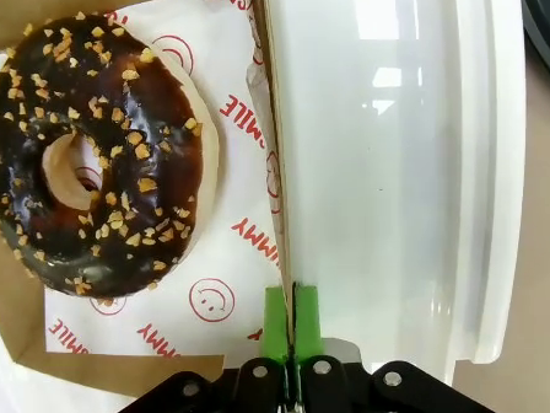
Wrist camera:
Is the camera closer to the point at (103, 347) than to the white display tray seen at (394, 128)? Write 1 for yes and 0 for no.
0
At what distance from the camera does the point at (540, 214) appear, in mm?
142 millimetres or so.
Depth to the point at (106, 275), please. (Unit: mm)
Depth: 138 millimetres.
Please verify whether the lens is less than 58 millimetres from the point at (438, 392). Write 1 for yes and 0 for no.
0
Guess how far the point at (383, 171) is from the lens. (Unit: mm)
Close to 142 millimetres.
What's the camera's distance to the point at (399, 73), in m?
It's about 0.130 metres away.
